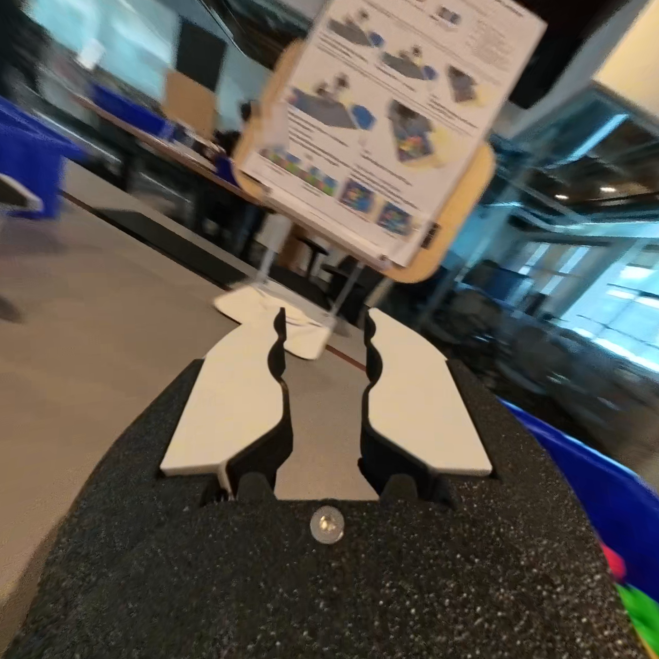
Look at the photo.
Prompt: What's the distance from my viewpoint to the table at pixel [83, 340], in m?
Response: approximately 0.24 m

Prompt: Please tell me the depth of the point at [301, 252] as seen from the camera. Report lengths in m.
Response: approximately 2.63 m

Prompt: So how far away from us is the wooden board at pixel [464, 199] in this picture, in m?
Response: approximately 0.41 m

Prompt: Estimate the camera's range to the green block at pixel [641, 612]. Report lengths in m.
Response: approximately 0.25 m

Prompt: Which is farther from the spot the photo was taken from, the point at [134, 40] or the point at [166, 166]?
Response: the point at [134, 40]

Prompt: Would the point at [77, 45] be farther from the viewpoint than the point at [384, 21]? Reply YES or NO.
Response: YES

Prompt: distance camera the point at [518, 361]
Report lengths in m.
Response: approximately 3.10 m

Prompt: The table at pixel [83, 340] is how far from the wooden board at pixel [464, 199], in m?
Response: approximately 0.48 m

